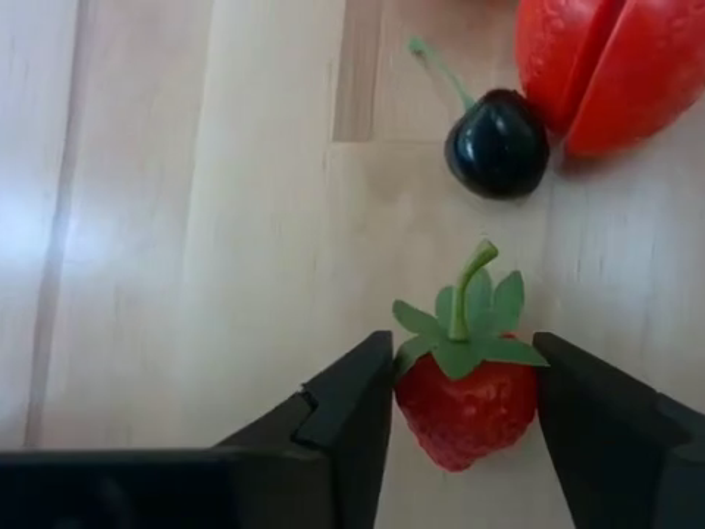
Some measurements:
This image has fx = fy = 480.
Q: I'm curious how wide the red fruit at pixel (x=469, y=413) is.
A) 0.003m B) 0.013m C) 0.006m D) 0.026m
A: D
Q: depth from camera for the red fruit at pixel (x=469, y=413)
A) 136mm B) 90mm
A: B
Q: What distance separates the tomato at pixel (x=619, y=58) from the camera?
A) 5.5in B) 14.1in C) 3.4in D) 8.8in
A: C
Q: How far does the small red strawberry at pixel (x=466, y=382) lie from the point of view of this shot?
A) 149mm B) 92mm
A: B
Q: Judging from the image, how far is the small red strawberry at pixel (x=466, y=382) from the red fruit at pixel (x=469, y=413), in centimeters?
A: 0.6cm
